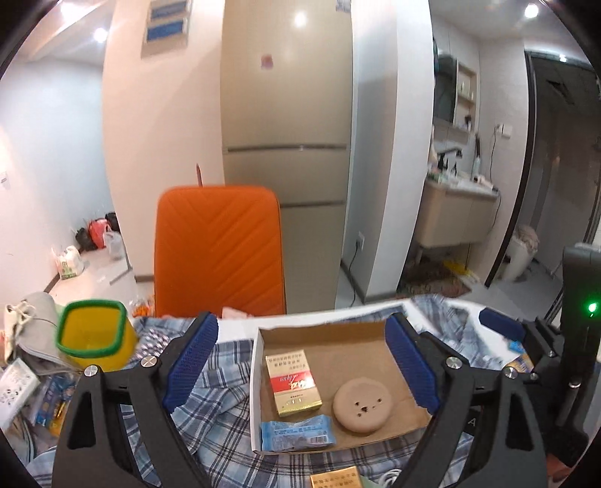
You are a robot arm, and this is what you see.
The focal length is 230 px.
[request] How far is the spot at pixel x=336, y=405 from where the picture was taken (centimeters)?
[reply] Looks like 24.0 cm.
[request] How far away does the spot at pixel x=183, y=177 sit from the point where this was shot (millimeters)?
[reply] Roughly 1250 mm from the viewpoint.
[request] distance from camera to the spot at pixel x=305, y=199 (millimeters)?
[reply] About 946 mm from the camera.
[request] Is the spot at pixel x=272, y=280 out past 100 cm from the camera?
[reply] no
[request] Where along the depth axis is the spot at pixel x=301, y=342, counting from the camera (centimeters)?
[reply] Estimated at 33.6 cm.
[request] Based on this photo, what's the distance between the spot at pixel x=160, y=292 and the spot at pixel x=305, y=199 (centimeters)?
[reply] They're about 65.9 cm apart.
